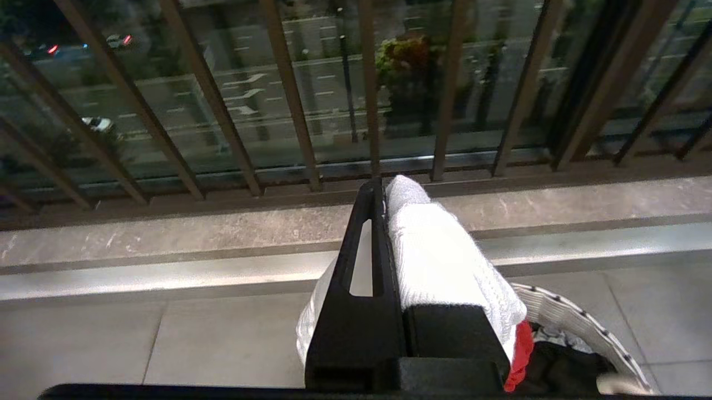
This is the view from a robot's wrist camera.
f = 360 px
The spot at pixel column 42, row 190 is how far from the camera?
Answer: About 790 mm.
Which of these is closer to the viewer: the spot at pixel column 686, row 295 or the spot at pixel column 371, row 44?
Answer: The spot at pixel column 371, row 44.
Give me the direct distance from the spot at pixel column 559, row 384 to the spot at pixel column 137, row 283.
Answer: About 977 mm.
